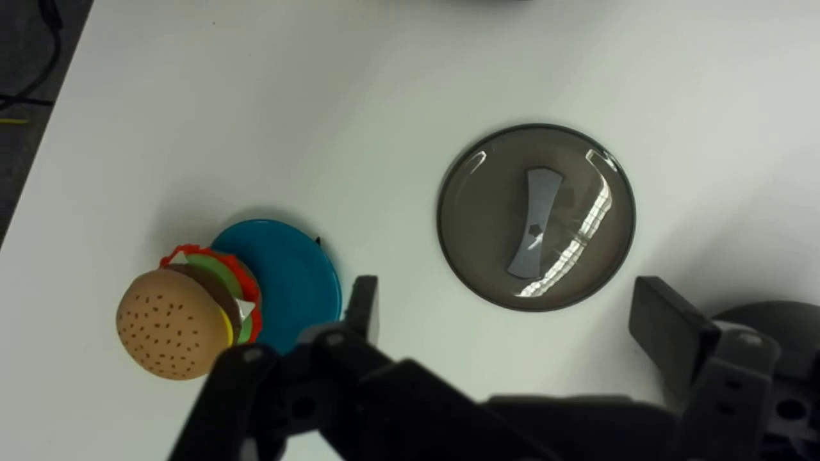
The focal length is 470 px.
The true width of the lid seen at (536,202) is twelve centimetres.
Looking through the camera, the plastic-looking toy hamburger is about twenty-six centimetres away.
